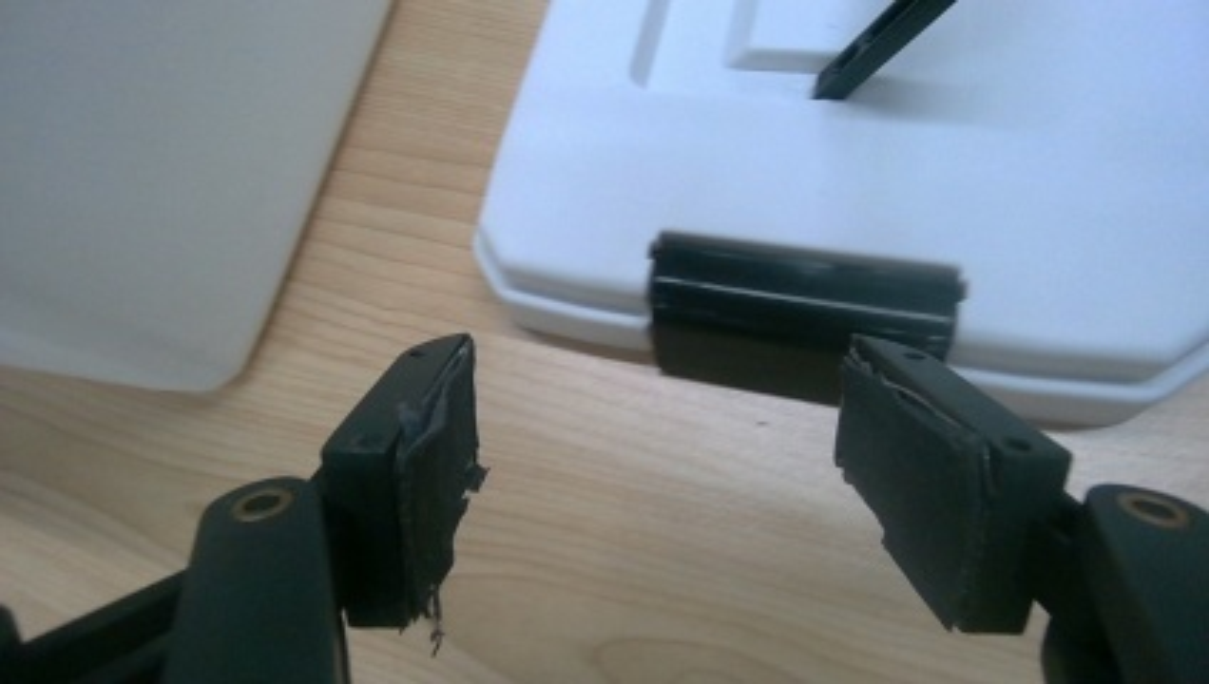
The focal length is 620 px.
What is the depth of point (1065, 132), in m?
0.143
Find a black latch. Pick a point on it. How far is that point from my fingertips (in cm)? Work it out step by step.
Where the fingertips would meet: pixel (652, 377), depth ≈ 11.2 cm
Black latch: pixel (805, 294), depth ≈ 14.2 cm
Forward = object depth − fingertip depth = 14.2 − 11.2 = 3.0 cm
Right of the fingertips ≈ 3.7 cm
Down from the fingertips ≈ -1.7 cm
Straight-line distance = √(forward² + right² + down²) = √(3.0² + 3.7² + (-1.7)²) = 5.1 cm
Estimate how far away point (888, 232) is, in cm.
14.3
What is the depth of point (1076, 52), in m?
0.151
